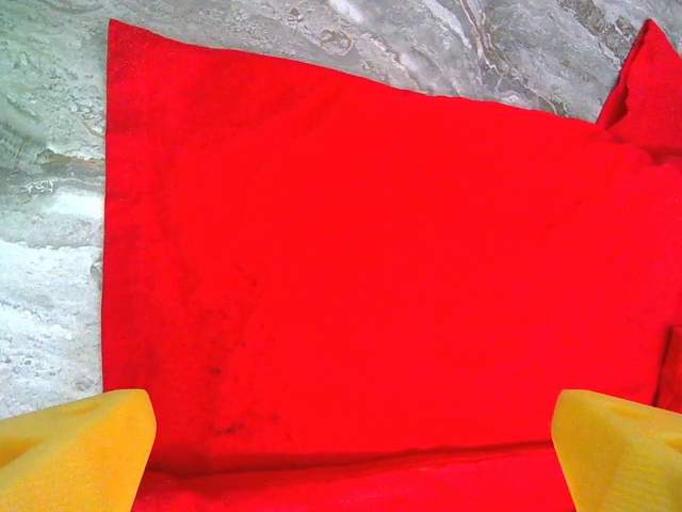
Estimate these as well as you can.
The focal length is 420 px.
The left-right offset of the red cloth near column 360, row 271 with respect to the end effector is 6 millimeters to the right.
In the pointing direction, the distance still to close between the jaws and the red cloth near column 360, row 271 is 168 millimeters.
